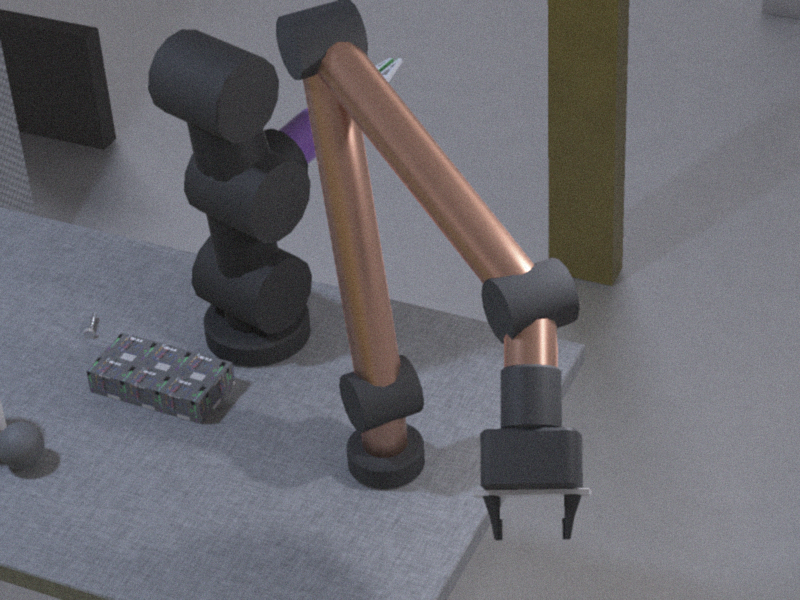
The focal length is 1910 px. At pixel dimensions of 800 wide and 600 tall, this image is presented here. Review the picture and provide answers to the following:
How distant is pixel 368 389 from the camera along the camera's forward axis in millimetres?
2179

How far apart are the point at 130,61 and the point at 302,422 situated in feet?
7.909

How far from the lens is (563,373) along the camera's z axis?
7.889ft

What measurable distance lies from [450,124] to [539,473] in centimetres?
247.2

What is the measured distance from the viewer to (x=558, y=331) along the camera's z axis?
368.2 centimetres

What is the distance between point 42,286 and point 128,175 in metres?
1.611

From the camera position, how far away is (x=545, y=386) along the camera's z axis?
6.263 feet

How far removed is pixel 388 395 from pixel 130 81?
2495 millimetres

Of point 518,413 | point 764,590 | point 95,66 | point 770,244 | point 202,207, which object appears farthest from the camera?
point 95,66

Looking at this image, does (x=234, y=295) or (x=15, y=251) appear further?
(x=15, y=251)

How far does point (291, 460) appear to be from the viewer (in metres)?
2.300

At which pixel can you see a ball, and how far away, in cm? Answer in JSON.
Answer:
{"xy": [21, 445], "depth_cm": 227.6}

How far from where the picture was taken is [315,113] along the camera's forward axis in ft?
6.708

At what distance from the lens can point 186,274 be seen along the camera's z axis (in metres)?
2.613

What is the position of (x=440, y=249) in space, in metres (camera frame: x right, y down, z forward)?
(0.083, -0.104, 3.915)

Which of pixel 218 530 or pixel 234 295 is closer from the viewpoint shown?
pixel 218 530

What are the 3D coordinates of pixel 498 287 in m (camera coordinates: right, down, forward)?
(0.099, -0.013, 1.920)

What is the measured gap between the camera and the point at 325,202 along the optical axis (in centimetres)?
210.2
